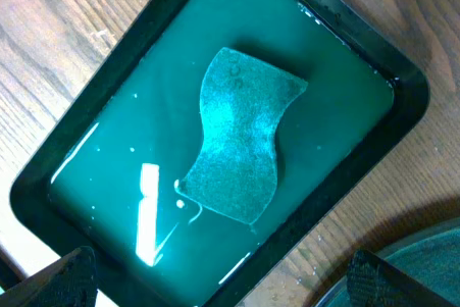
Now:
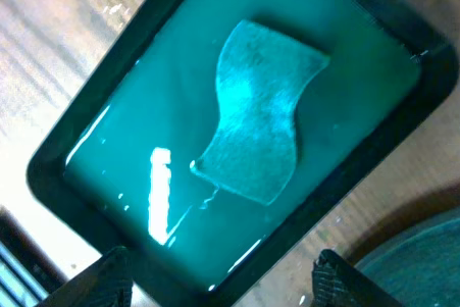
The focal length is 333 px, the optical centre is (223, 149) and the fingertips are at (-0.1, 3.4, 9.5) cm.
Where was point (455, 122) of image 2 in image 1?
[429, 144]
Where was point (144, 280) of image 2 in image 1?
[127, 302]
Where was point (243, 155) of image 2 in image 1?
[225, 176]
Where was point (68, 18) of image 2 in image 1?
[55, 42]
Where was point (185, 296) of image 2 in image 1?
out of view
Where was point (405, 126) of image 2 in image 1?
[381, 148]
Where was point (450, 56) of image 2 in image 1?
[421, 82]
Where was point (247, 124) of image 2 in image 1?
[229, 147]
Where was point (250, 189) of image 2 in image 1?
[233, 209]
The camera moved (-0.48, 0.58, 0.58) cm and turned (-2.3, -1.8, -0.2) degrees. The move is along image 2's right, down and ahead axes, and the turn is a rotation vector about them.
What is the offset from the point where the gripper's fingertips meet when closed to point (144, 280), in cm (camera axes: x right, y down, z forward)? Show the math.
Match in image 1: (127, 302)
Lens distortion: small
Corrected for the turn = (127, 302) rotated by (2.3, 1.8, 0.2) degrees = (139, 285)
Parallax in x = 139 - 144 = -5 px, too small to triangulate
Depth by eye ≈ 26.2 cm
Right of the camera ≈ -6.3 cm
Down from the camera ≈ 10.5 cm
Offset = (right, down, depth) - fingertips = (-6.3, 10.5, 26.2) - (-0.1, 3.4, 9.5) = (-6.2, 7.1, 16.7) cm
Would closing now pinch that exact spot? no
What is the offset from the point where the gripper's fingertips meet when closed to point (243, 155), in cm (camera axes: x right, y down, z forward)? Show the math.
Match in image 1: (225, 176)
Lens distortion: small
Corrected for the turn = (225, 176) rotated by (2.3, 1.8, 0.2) degrees = (235, 163)
Parallax in x = 235 - 243 = -8 px, too small to triangulate
Depth by eye ≈ 24.0 cm
Right of the camera = (x - centre x) · depth / focal length = (243 - 223) · 24.0 / 333 = 1.4 cm
Down from the camera = (y - centre y) · depth / focal length = (155 - 149) · 24.0 / 333 = 0.4 cm
Offset = (right, down, depth) - fingertips = (1.4, 0.4, 24.0) - (-0.1, 3.4, 9.5) = (1.5, -3.0, 14.5) cm
Would closing now pinch that exact spot? no
